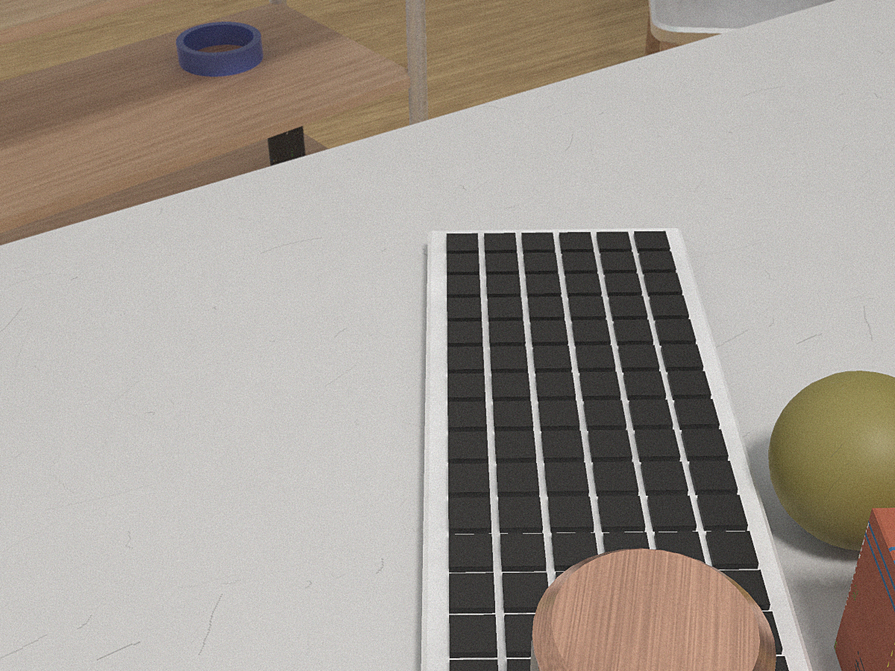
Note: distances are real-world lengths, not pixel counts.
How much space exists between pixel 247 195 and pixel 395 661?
1.102 feet

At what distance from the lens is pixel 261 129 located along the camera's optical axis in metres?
1.200

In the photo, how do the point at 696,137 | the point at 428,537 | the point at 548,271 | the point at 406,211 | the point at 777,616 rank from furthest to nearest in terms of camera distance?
the point at 696,137
the point at 406,211
the point at 548,271
the point at 428,537
the point at 777,616

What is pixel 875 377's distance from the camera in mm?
442

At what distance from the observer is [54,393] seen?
1.783ft

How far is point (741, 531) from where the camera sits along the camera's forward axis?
448 millimetres

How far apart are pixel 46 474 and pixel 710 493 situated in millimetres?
268

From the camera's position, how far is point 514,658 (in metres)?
0.406

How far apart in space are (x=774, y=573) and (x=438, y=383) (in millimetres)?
163

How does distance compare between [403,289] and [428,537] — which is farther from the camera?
[403,289]

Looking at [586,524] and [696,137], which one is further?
[696,137]

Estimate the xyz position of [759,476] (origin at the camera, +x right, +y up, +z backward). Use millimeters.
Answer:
(127, -57, -496)

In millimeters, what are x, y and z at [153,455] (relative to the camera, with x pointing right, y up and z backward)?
(-123, -50, -510)

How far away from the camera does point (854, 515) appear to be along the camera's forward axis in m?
0.427

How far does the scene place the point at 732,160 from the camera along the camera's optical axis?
70.8 cm

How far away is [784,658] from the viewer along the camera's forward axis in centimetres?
40.1

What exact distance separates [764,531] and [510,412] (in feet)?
0.370
